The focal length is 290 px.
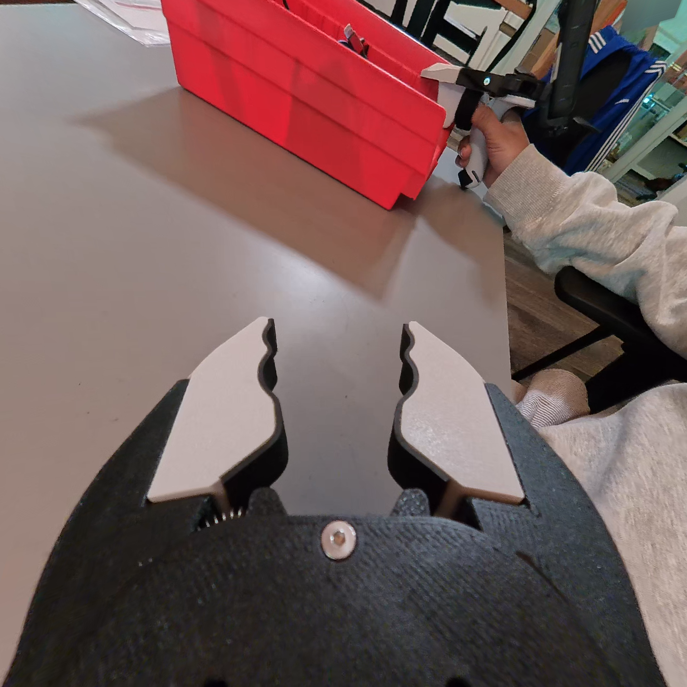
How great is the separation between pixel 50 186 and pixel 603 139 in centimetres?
258.5

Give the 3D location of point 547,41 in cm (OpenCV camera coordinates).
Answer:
(198.0, -292.8, 279.6)

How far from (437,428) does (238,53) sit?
36.4 cm

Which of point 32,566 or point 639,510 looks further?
point 639,510

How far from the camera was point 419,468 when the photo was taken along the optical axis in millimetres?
68

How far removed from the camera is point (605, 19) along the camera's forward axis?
167.1cm

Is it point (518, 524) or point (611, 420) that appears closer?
point (518, 524)

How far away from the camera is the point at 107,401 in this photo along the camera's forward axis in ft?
0.460

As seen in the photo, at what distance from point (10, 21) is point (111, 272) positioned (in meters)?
0.321

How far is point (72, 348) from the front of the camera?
0.483 feet

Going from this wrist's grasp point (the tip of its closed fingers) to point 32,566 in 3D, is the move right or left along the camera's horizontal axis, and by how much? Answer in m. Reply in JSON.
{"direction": "left", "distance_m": 0.112}

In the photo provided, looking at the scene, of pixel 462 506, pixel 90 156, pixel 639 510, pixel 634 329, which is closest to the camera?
pixel 462 506

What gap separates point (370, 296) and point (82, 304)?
189 mm

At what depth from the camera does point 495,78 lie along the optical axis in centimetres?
32.6

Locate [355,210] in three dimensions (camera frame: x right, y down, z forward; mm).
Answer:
(12, -141, 304)

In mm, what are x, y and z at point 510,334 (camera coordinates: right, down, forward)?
(880, -48, 1516)

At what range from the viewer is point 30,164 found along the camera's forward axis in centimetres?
19.5

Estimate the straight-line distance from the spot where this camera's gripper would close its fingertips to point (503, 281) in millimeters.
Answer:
272

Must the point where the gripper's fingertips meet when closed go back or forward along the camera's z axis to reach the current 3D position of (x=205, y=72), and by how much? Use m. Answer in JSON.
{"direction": "forward", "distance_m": 0.143}

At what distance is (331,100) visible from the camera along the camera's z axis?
0.262 m

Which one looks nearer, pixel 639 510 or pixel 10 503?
pixel 10 503

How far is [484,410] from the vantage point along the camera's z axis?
0.080 metres

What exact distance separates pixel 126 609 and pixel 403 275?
270 millimetres

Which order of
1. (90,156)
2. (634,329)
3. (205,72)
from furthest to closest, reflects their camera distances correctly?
1. (634,329)
2. (205,72)
3. (90,156)

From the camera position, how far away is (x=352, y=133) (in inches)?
10.81

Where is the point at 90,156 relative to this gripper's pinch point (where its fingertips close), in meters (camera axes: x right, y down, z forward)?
(-0.189, -0.132, 0.073)

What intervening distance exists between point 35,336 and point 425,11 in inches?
68.71
